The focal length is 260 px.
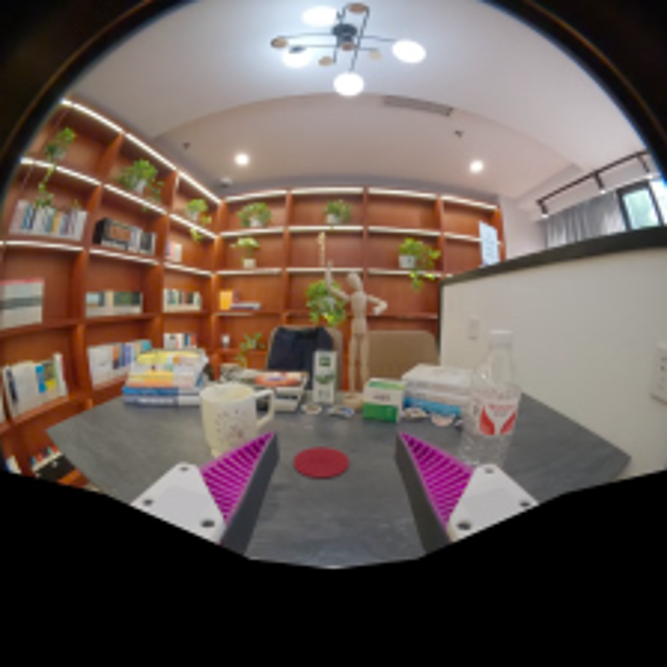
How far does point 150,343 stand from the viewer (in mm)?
1686

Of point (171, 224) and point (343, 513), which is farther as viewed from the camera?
point (171, 224)

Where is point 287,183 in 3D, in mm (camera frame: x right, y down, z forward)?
(-500, -1588, 2415)

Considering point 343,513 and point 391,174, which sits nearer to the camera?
point 343,513

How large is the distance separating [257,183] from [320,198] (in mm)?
720

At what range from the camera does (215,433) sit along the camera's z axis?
1.095ft

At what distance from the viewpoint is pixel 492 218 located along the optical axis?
7.824ft

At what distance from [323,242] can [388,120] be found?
1331 mm

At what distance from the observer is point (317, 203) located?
2.52 metres

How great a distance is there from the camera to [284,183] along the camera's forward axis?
2.42m

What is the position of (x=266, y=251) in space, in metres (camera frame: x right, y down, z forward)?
(-0.713, -0.851, 2.587)

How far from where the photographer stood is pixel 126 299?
140.5cm

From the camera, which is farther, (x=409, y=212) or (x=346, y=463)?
(x=409, y=212)

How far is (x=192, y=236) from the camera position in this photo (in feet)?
7.41

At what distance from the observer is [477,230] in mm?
2439

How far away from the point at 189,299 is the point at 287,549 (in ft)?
8.29

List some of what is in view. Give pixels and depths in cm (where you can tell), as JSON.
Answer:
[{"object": "pale translucent plastic cup", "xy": [227, 415], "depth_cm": 33.5}, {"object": "clear plastic bottle", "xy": [495, 394]}, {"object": "flat round red coaster", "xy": [320, 463], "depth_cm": 37.6}]

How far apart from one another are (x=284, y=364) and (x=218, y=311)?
5.478 feet
